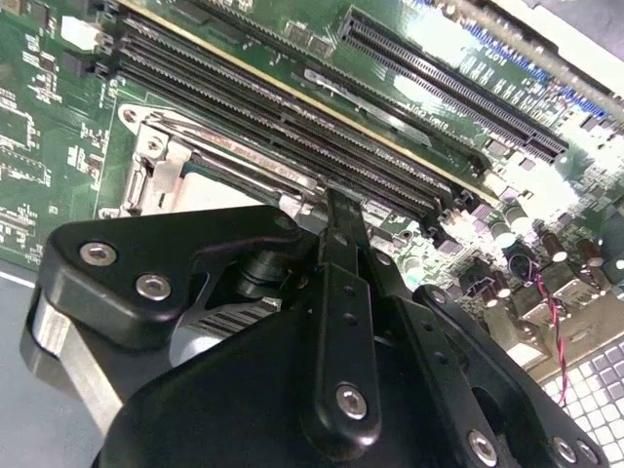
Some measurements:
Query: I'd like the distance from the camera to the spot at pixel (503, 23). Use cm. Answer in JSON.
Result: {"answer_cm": 6.3}
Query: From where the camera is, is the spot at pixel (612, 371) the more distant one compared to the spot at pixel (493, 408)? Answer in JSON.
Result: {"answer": true}
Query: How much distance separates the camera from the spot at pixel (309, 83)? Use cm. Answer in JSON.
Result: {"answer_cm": 13.6}
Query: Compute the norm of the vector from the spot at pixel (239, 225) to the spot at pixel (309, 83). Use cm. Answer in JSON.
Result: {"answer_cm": 6.4}
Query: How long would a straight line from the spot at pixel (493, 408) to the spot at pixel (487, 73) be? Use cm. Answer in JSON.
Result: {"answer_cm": 10.7}
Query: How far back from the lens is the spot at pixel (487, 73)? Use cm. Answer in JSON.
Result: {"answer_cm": 13.3}
